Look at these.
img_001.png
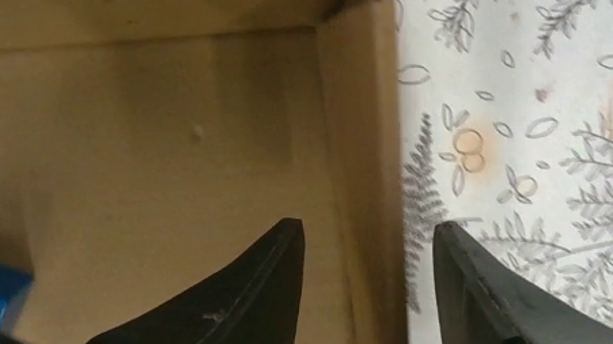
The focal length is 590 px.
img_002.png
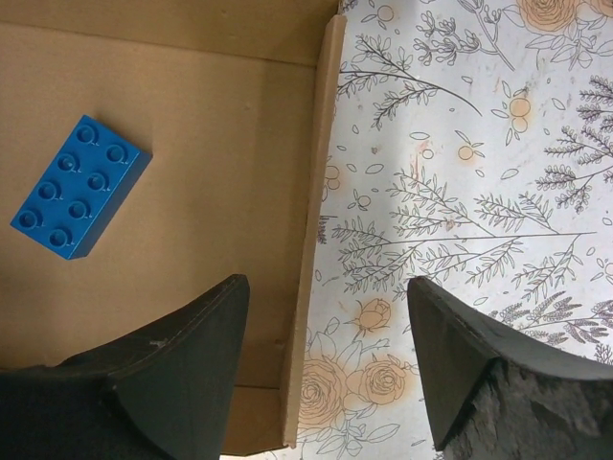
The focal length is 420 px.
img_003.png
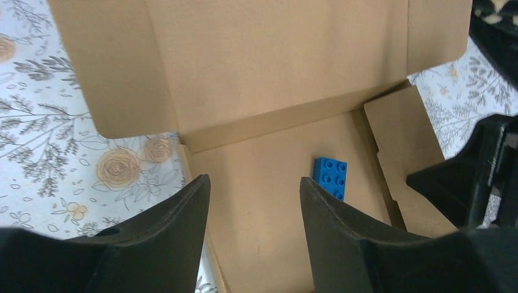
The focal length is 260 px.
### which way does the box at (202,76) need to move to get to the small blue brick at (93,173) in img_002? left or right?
left

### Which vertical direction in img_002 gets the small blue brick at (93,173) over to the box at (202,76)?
up

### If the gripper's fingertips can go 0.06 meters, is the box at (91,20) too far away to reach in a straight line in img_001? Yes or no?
Yes

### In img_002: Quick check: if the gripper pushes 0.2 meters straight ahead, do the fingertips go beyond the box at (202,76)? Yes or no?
Yes

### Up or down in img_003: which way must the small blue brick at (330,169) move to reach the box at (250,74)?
up

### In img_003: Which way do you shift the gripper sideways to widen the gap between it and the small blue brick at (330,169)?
left

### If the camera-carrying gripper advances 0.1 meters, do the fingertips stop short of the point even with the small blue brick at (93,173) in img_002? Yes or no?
No

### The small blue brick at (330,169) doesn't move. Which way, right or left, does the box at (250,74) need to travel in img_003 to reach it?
right

